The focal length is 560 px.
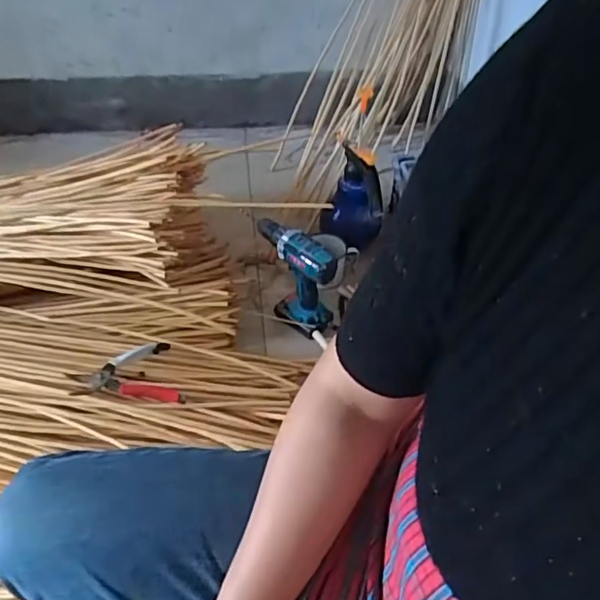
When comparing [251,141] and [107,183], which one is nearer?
[107,183]

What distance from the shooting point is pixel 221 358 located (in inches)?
39.88

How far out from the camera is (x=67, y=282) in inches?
39.87

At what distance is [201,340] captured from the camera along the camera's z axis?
1056 millimetres

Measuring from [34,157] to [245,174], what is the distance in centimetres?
60.5

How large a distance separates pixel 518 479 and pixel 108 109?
157.4cm

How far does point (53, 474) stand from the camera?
19.90 inches

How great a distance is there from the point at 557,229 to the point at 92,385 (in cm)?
78.2

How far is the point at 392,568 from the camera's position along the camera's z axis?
405mm

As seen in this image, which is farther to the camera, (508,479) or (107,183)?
(107,183)

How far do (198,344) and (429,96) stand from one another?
1.062 metres

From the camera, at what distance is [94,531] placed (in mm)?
466

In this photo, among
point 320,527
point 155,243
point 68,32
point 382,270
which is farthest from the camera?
point 68,32

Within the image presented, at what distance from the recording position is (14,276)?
1.004 metres

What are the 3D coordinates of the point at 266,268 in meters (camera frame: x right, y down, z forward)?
(-0.074, -0.071, 1.243)

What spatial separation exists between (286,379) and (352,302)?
0.633 meters

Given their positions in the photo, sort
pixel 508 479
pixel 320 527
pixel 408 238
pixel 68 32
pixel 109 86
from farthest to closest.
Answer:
pixel 109 86, pixel 68 32, pixel 320 527, pixel 408 238, pixel 508 479

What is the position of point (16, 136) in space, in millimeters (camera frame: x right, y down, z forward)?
(-789, -456, 1538)

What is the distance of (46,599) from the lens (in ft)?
1.549

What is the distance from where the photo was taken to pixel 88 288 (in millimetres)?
1019

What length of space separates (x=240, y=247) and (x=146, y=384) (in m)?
0.489

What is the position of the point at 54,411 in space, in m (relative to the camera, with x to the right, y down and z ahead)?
(-0.374, 0.170, 0.860)

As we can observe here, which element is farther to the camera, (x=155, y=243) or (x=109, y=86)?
(x=109, y=86)
